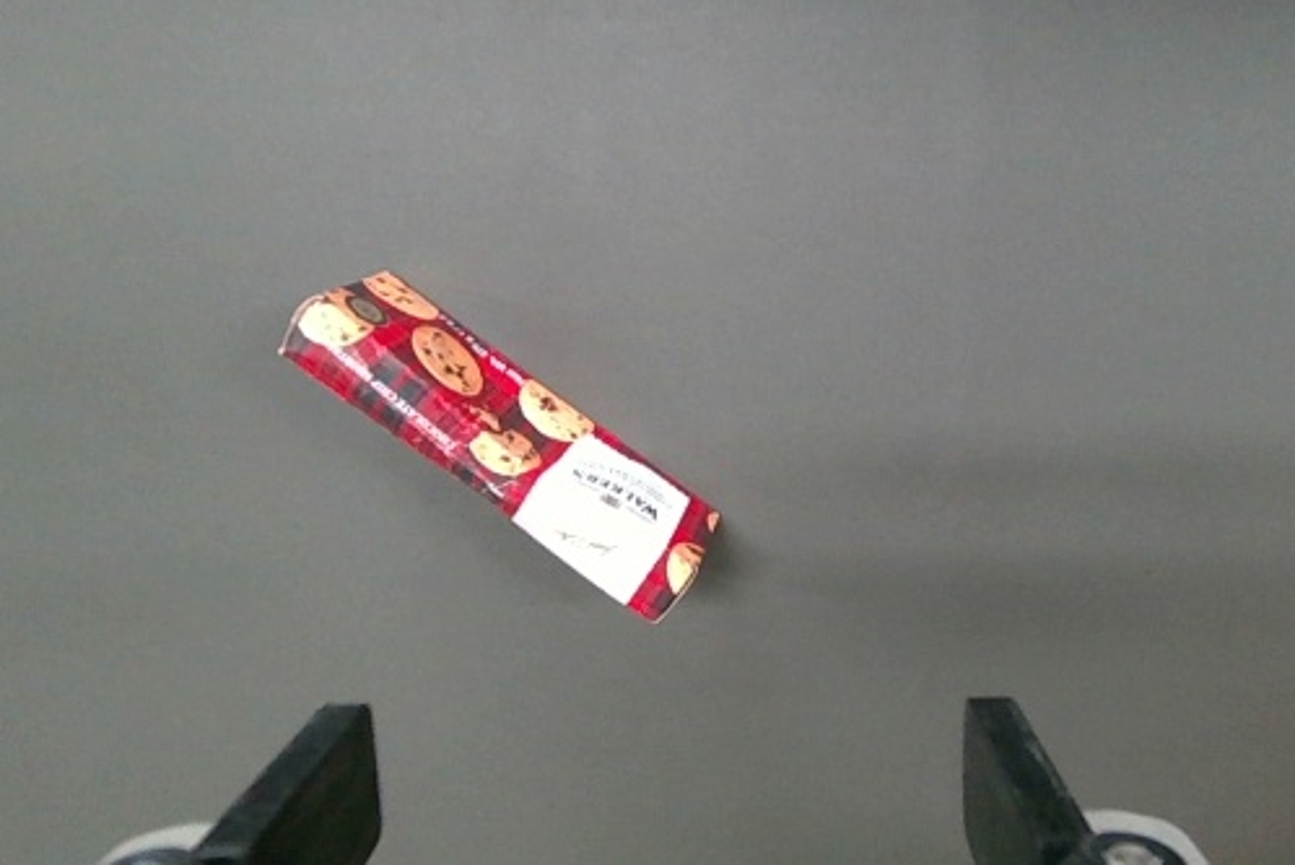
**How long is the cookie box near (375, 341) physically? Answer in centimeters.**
~24.0 centimeters

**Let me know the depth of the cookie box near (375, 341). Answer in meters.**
~0.487 meters

